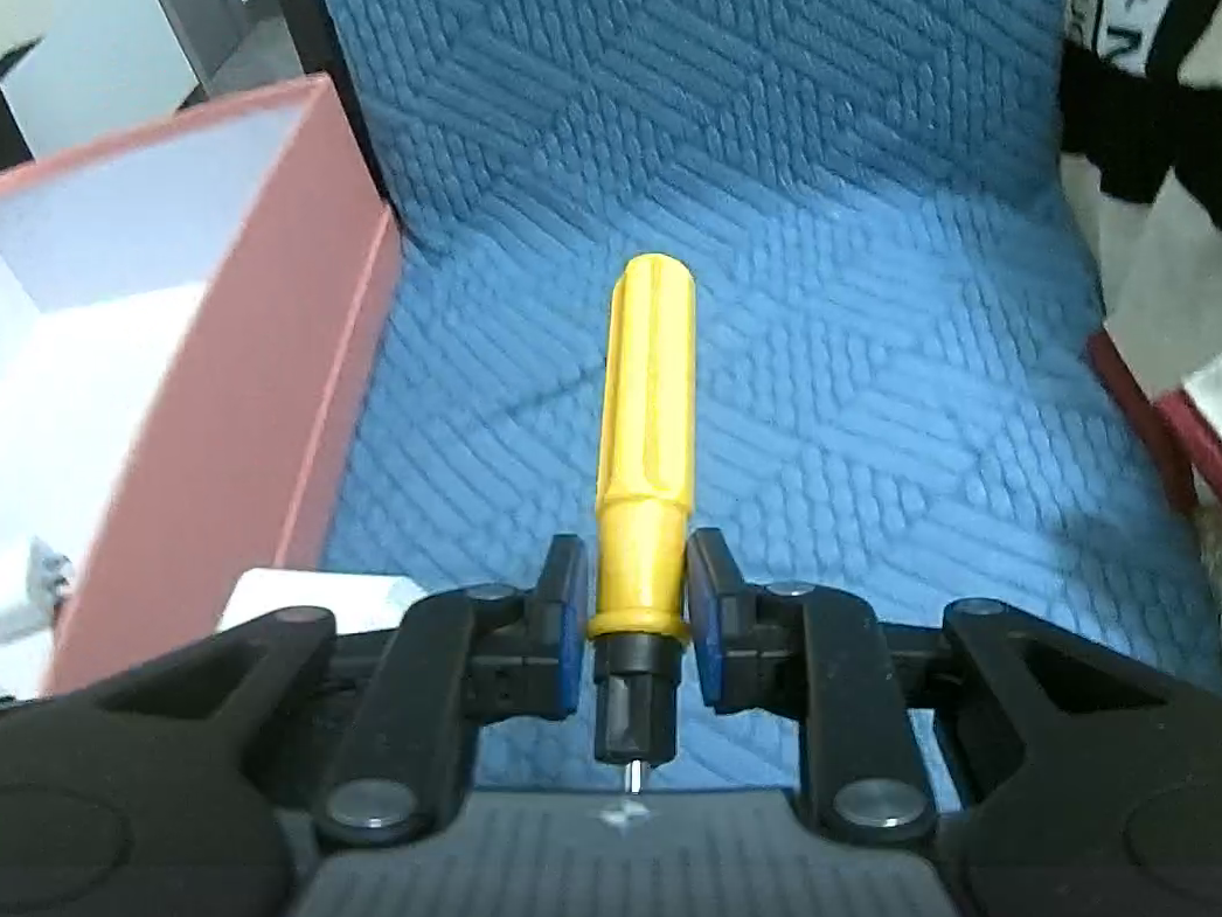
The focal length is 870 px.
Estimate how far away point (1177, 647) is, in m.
0.247
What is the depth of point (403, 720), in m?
0.068
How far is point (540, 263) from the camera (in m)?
0.456
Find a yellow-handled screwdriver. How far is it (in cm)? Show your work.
Position in the image: (644, 486)
Endpoints: (597, 521), (687, 524)
Apparent size = sqrt((687 - 597)**2 + (524 - 521)**2) = 90 px
Actual size ~ 1.6 cm
Depth = focal length * actual size / apparent size = 870 * 1.6 / 90 = 15.5 cm
